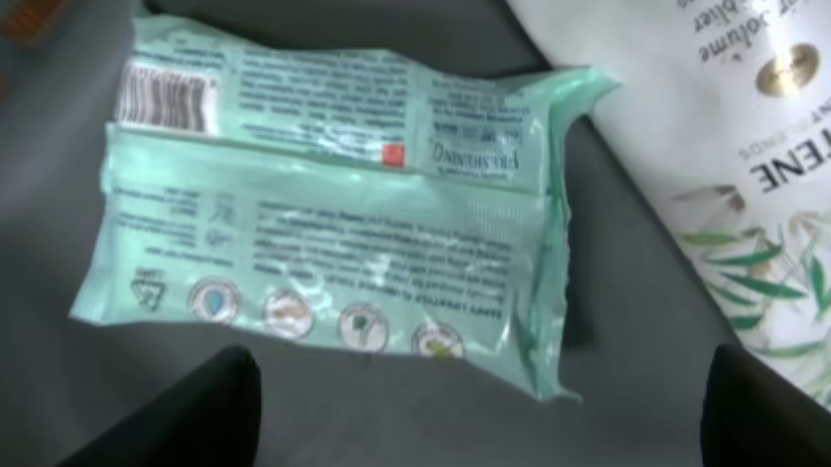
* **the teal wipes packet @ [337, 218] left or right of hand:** Left
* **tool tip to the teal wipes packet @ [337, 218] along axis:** 2 inches
